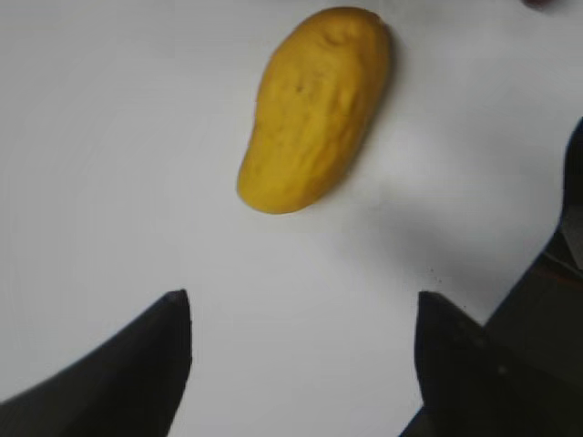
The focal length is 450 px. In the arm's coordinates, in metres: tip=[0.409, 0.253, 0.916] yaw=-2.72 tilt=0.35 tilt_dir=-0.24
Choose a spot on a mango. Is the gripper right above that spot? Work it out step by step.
Mango: pixel (315, 107)
Spot straight below the gripper: (371, 216)
Gap right in the image ~ -0.026 m
Gap up in the image ~ 0.063 m
Image right, in the arm's axes = (cos(yaw), sin(yaw)) = (cos(-2.72), sin(-2.72)) = (-0.912, -0.409)
Image up, in the arm's axes = (-sin(yaw), cos(yaw)) = (0.409, -0.912)
Move = gap right * image right + gap up * image up = -0.026 * (-0.912, -0.409) + 0.063 * (0.409, -0.912) = (0.049, -0.047) m
Target = tip + move = (0.409, 0.253) + (0.049, -0.047) = (0.458, 0.206) m
Distance to move = sqrt(0.049**2 + (-0.047)**2) = 0.068 m
Lined up (within 0.02 m)? 0.068 >= 0.02, so no
